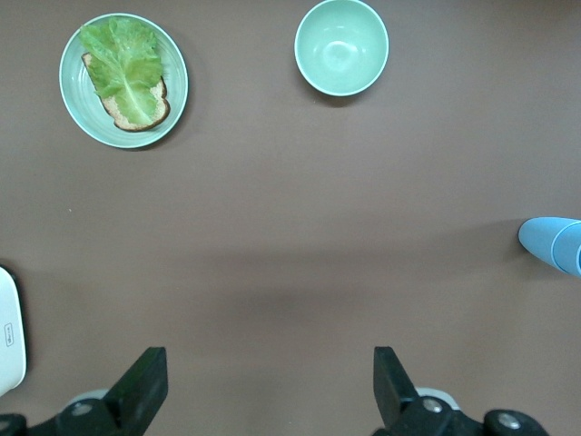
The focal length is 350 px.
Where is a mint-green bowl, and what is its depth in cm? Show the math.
Pixel: (341, 41)
Edges: (294, 48), (388, 48)
Size in pixels = 388 - 294 = 94 px
Actual size ≈ 13.7 cm
Depth = focal length * actual size / size in pixels = 350 * 13.7 / 94 = 51.0 cm
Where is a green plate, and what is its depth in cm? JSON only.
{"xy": [83, 104], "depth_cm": 55.5}
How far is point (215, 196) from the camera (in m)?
0.588
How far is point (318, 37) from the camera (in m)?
0.533
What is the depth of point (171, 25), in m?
0.550
